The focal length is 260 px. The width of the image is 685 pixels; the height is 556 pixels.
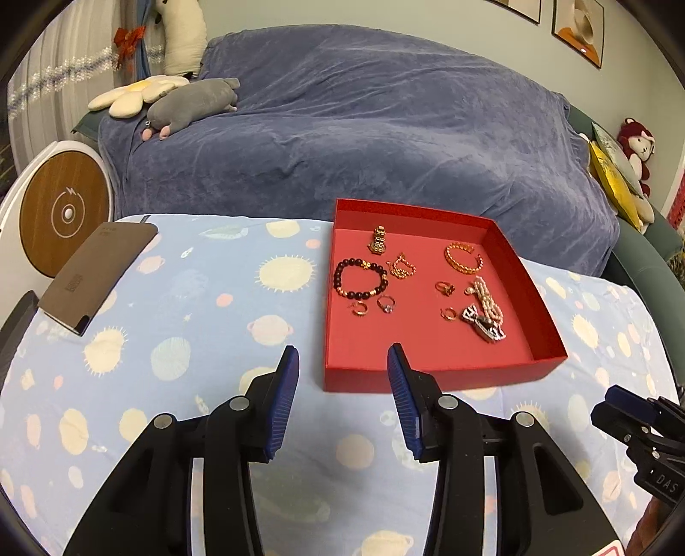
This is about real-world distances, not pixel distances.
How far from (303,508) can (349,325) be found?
175 mm

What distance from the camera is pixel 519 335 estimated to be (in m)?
0.264

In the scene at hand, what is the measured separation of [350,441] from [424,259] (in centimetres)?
24.7

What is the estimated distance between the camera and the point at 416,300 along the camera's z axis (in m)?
0.291

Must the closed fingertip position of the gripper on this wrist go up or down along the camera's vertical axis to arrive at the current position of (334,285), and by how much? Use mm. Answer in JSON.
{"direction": "up", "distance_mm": 37}

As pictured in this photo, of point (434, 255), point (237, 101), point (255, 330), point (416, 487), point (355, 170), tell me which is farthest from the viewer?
point (237, 101)

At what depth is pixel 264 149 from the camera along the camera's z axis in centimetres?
69.2

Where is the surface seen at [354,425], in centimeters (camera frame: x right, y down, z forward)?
(0.8, 11.1, 19.3)

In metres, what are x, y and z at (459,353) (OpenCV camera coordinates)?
(0.118, 0.067, 0.248)

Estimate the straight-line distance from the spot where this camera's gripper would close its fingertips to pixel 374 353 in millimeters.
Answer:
119

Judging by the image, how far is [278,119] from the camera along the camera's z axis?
0.810m

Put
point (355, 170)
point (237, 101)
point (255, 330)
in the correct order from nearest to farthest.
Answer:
point (255, 330), point (355, 170), point (237, 101)

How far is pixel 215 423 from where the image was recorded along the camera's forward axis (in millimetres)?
64

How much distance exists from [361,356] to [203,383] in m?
0.147

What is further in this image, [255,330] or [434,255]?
[434,255]

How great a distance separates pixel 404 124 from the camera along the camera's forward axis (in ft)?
2.824

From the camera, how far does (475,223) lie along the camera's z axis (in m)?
0.355

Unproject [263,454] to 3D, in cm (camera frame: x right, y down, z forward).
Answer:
(-2.3, 4.8, 6.2)

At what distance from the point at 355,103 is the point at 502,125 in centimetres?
67.7

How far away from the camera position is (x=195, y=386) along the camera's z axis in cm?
19.7

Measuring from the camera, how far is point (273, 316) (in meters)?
0.259

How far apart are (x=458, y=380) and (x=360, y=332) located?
4.12 inches

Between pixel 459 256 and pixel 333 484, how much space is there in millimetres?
324

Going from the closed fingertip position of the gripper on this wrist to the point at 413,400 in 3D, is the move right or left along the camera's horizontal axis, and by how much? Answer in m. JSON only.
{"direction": "right", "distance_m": 0.023}

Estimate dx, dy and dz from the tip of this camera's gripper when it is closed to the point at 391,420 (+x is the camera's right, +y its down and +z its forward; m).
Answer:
(0.039, 0.075, 0.067)

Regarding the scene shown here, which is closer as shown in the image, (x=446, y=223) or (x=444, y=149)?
(x=446, y=223)
